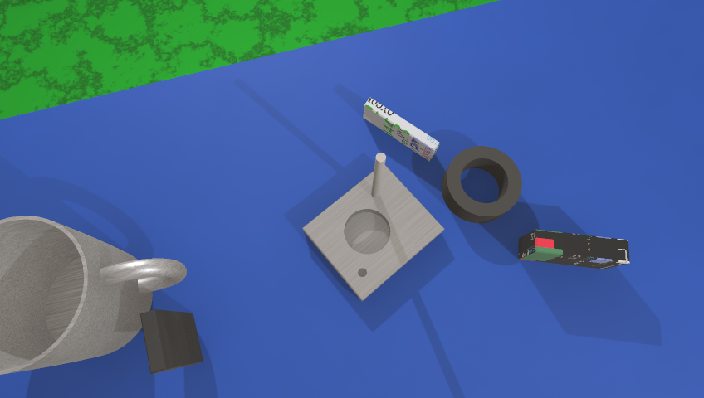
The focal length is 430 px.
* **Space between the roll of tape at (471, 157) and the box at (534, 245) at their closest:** 1.9 centimeters
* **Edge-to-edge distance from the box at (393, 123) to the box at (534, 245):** 8.2 centimeters
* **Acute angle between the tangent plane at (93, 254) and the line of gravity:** 1 degree
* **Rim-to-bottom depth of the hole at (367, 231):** 0.9 centimeters
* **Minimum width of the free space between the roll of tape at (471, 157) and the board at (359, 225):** 1.6 centimeters
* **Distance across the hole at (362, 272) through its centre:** 0.6 centimeters
